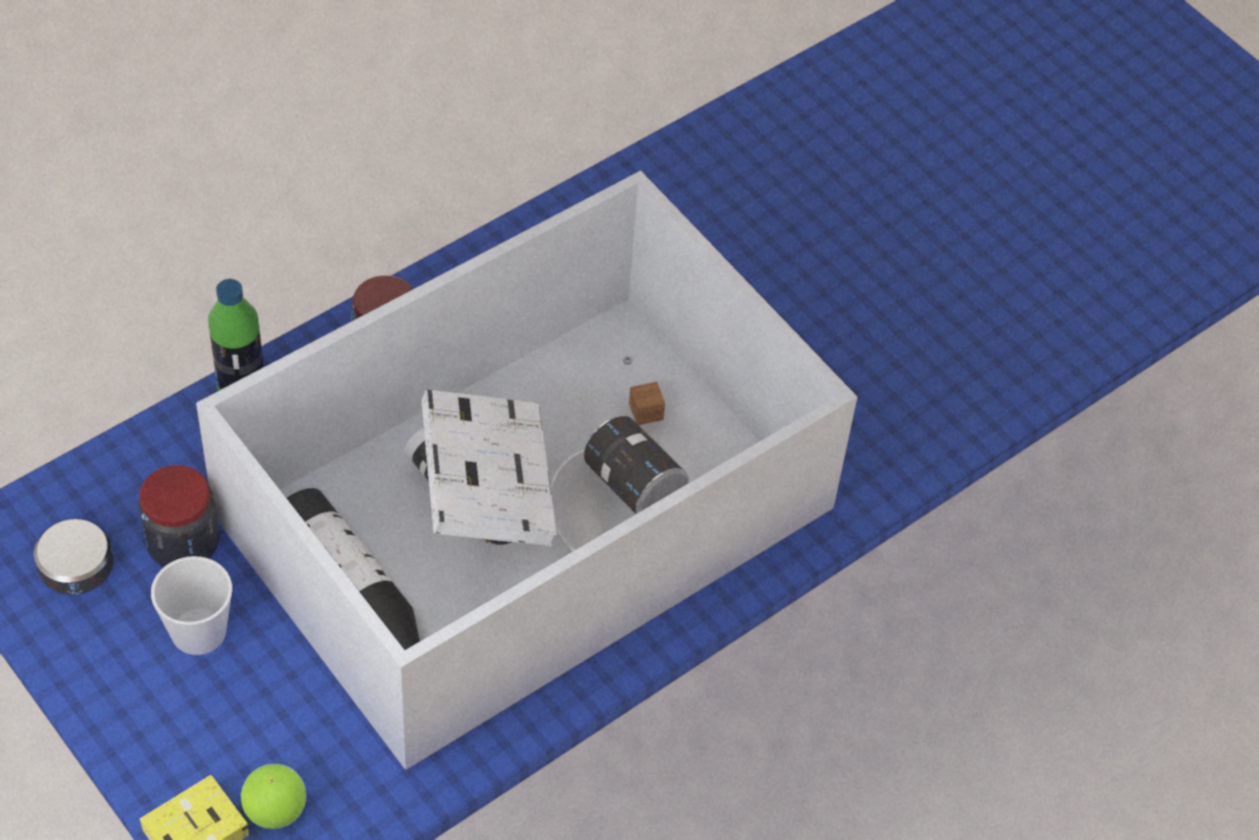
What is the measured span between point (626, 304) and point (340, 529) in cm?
51.2

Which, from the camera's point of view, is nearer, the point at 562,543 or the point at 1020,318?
the point at 562,543

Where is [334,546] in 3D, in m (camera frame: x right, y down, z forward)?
(-0.327, 0.140, 2.703)

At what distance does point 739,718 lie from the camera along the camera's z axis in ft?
11.112

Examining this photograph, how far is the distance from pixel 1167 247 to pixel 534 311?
2.748 ft

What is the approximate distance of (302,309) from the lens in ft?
12.366

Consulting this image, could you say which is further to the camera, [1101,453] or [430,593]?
[1101,453]

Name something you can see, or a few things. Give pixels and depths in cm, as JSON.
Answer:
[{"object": "can", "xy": [632, 463], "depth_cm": 273.7}, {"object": "bottle", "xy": [234, 334], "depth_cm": 280.3}]

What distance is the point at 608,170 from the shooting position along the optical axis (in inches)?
124.22

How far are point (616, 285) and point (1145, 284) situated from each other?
2.225 ft

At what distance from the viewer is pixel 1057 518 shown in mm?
3612

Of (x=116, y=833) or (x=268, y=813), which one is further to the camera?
(x=116, y=833)

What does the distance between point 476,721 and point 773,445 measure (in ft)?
1.453

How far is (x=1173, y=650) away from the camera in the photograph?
11.445 feet

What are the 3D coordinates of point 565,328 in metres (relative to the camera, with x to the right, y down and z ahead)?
(-0.079, -0.113, 2.982)

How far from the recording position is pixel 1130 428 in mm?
3717

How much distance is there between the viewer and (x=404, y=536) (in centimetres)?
280.6

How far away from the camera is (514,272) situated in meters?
2.823
